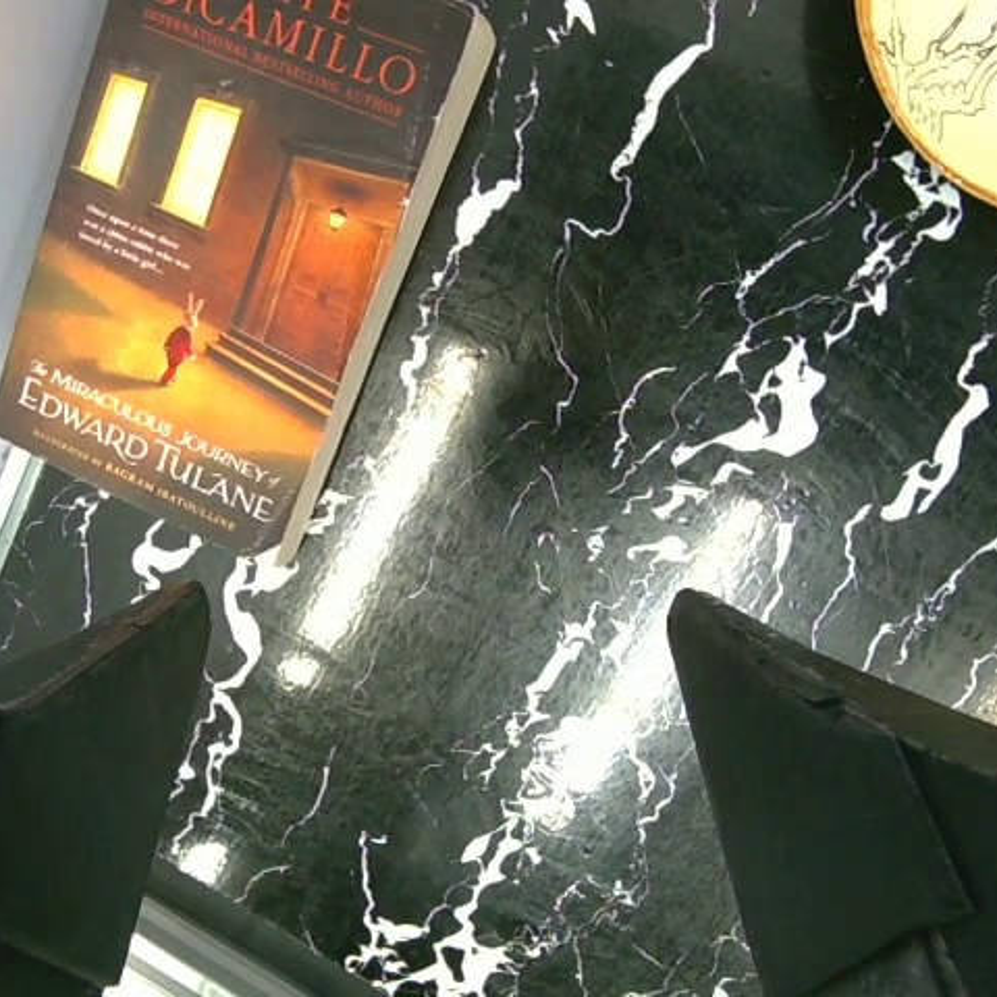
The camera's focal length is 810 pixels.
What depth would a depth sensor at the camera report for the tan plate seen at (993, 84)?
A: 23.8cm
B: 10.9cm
A
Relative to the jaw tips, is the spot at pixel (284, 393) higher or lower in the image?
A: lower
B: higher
B
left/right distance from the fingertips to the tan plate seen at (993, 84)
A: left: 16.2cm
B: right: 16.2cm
B
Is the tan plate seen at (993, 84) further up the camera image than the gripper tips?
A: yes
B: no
A
